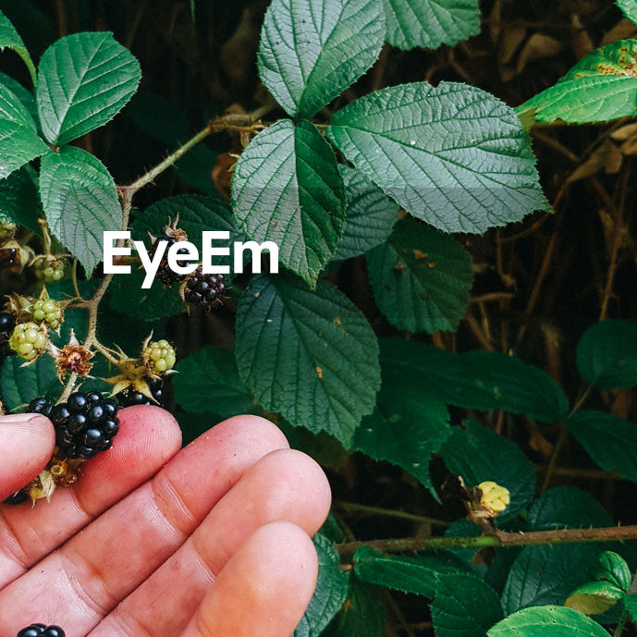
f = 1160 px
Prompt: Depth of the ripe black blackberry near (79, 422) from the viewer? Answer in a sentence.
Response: The ripe black blackberry near (79, 422) is at a depth of 28 centimeters.

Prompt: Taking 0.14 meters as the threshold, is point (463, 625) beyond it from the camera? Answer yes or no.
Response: yes

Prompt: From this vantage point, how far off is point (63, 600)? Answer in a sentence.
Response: Point (63, 600) lies at roughly 30 centimeters from the camera.

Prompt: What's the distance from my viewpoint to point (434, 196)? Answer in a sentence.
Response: Point (434, 196) sits 29 centimeters from the camera.

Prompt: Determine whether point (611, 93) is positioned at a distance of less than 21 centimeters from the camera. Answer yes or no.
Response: no

